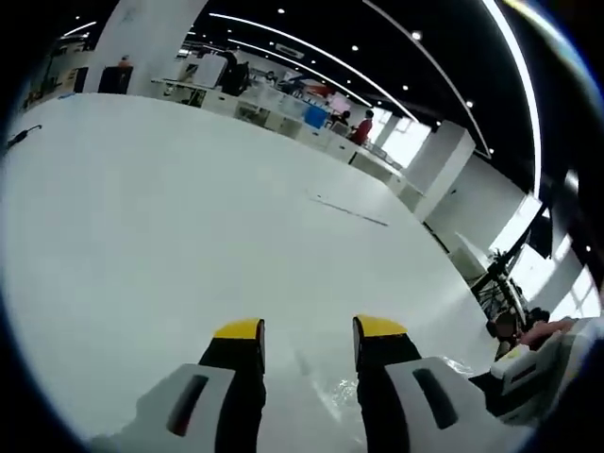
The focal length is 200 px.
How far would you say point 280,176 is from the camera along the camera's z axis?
1.683 feet

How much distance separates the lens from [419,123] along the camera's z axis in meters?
4.616

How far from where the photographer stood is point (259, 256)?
26.8cm

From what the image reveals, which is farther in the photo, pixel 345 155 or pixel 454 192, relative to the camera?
pixel 454 192

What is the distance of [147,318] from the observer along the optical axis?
5.01 inches

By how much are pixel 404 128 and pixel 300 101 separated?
14.617 ft

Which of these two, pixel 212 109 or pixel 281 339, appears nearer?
pixel 281 339

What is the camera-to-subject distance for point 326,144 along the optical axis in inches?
95.55

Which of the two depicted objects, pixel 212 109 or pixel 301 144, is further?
pixel 212 109

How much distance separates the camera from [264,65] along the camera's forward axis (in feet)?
14.329

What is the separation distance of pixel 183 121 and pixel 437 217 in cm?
565.5

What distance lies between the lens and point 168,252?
194mm

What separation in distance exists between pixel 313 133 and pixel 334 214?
2106mm

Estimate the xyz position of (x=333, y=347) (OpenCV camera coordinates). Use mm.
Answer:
(32, 144, 206)

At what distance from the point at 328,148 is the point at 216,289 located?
8.364ft

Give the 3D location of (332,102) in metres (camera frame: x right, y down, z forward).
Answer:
(0.795, -3.841, 5.281)

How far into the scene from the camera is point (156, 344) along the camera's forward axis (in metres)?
0.115

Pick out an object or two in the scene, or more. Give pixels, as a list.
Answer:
- clear plastic bag (326,392)
